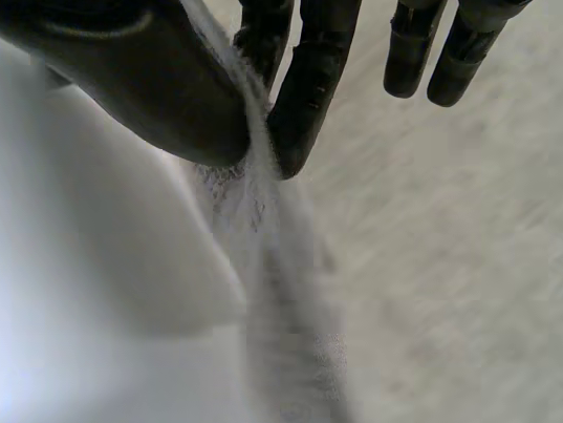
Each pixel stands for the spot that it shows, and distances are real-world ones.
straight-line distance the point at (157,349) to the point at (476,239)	0.410 meters
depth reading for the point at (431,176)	0.570 meters
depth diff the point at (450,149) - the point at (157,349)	0.142 meters
